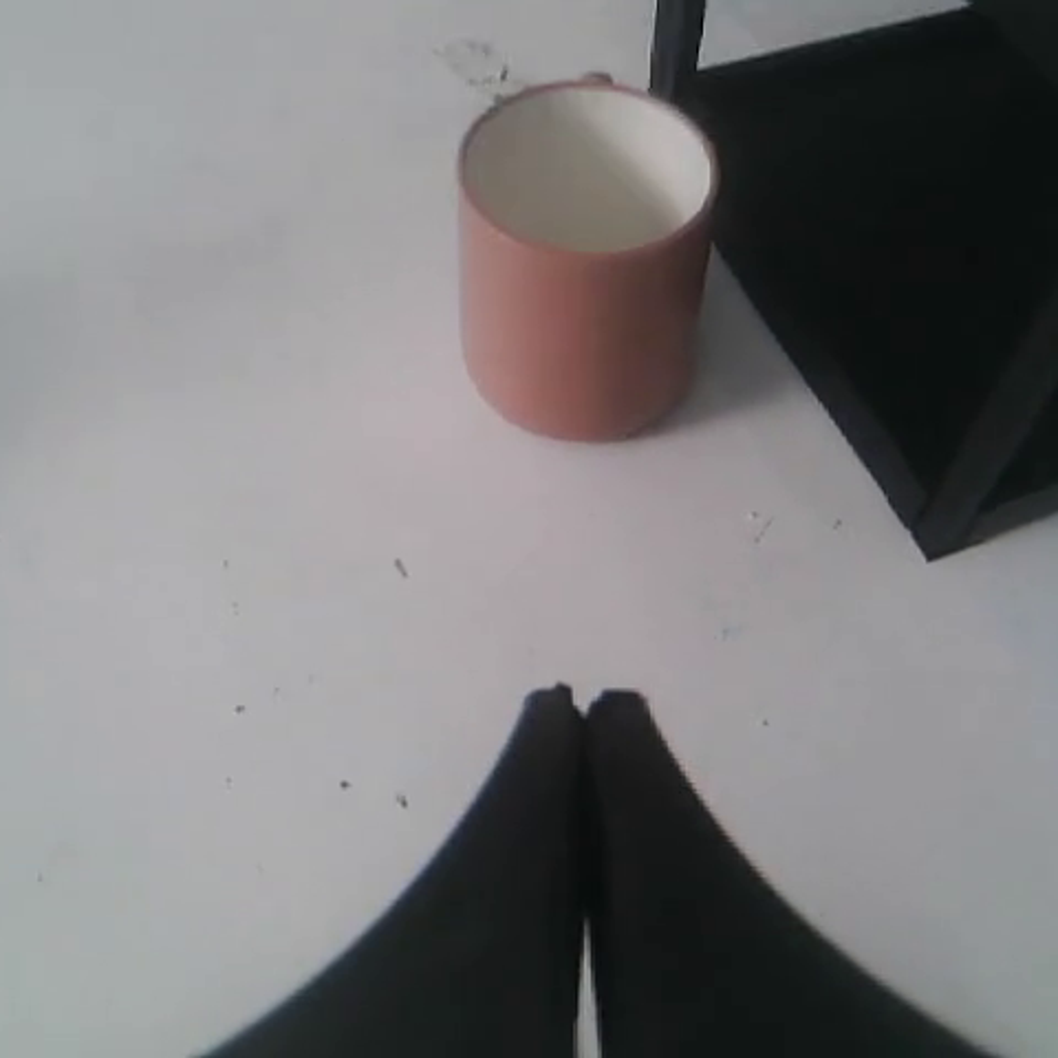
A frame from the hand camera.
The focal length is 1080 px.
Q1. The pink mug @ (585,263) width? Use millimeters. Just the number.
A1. 78

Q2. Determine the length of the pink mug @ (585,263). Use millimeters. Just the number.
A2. 119

